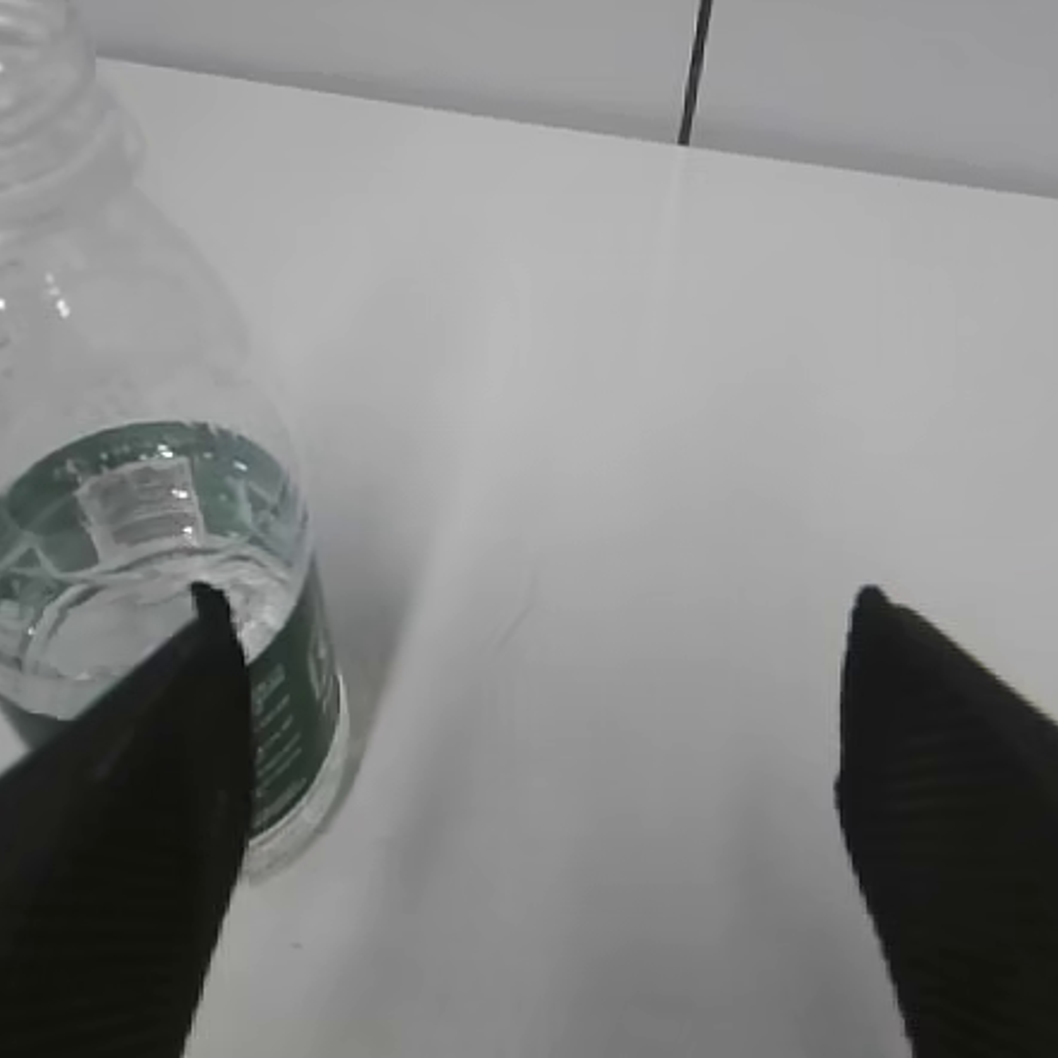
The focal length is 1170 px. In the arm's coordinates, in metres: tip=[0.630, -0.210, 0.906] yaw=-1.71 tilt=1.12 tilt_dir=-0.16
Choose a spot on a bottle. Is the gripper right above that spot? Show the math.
Bottle: pixel (104, 506)
Going straight down, the gripper lands at: (508, 1028)
Gap right in the picture ≈ -0.066 m
Gap up in the picture ≈ 0.052 m
Picture right, in the arm's axes = (cos(yaw), sin(yaw)) = (cos(-1.71), sin(-1.71)) = (-0.139, -0.990)
Picture up, in the arm's axes = (-sin(yaw), cos(yaw)) = (0.990, -0.139)
Move = gap right × picture right + gap up × picture up = -0.066 × (-0.139, -0.990) + 0.052 × (0.990, -0.139) = (0.061, 0.058) m
Goal = tip + move = (0.630, -0.210) + (0.061, 0.058) = (0.691, -0.152) m
Length of the move = √(0.061² + 0.058²) = 0.084 m
Lined up (within 0.02 m)? 0.084 ≥ 0.02, so no
